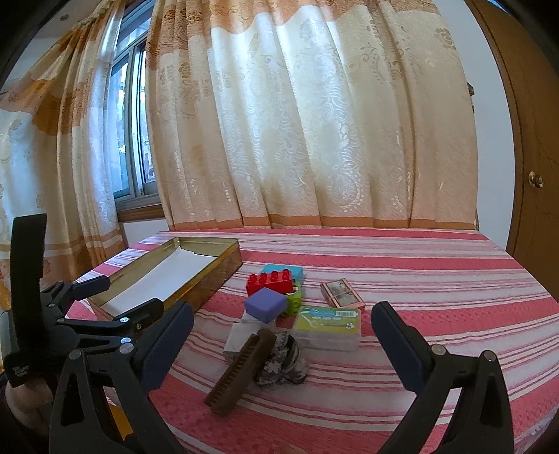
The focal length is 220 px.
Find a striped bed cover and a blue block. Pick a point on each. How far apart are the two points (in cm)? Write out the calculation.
Striped bed cover: pixel (451, 284), depth ≈ 27.9 cm
Blue block: pixel (265, 305), depth ≈ 23.9 cm
Offset in the image plane ≈ 30.9 cm
Depth offset = 27.9 - 23.9 = 4.0 cm
Total distance = √(offset in the image plane² + depth offset²) = √(30.9² + 4.0²) = 31.2 cm
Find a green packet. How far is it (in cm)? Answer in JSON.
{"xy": [311, 319], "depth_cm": 23.4}
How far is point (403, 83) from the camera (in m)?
0.384
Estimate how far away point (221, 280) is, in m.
0.367
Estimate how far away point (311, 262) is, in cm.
42.7
